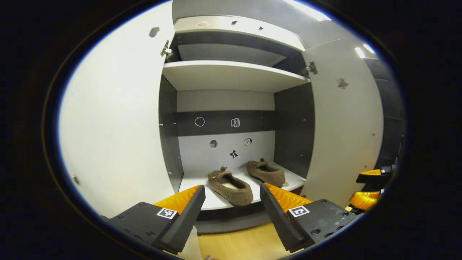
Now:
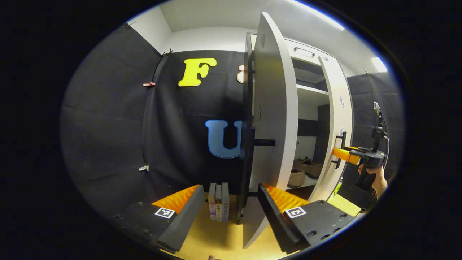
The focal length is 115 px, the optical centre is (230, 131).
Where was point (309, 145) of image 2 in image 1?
[266, 142]
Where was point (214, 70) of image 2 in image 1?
hidden
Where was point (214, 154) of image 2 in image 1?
hidden
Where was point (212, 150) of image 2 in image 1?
hidden
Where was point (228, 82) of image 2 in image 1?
hidden
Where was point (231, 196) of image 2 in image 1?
hidden
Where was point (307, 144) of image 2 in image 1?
[263, 141]
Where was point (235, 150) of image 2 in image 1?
hidden
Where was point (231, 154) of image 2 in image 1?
hidden
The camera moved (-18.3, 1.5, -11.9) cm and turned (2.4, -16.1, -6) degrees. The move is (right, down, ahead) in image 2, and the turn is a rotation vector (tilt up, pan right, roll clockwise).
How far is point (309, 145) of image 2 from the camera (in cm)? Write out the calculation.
In image 1: (266, 142)
Lens distortion: too large to triangulate
Estimated depth: about 63.4 cm
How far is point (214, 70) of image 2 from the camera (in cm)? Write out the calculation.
In image 1: hidden, so can't triangulate
Estimated depth: about 83.8 cm
